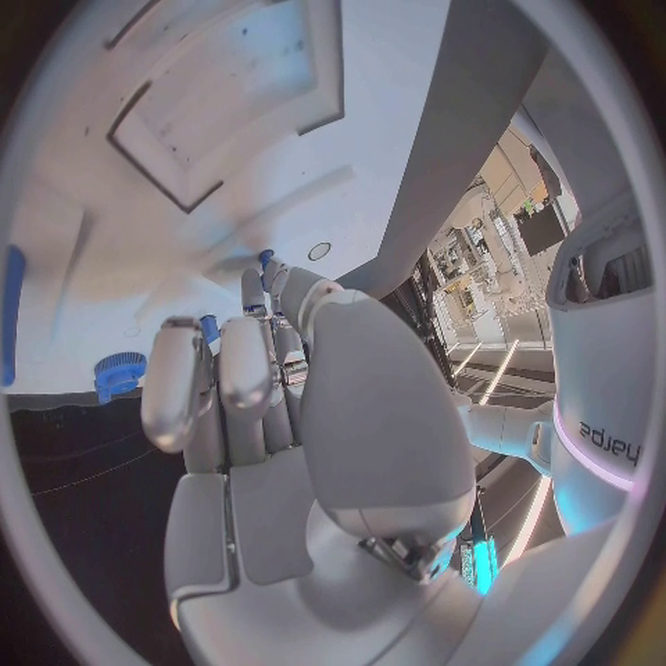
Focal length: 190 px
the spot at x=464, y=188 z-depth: 0.189m
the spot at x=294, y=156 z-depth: 0.076m
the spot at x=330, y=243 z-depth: 0.172m
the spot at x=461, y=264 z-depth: 2.678m
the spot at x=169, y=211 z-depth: 0.064m
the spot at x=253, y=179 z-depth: 0.076m
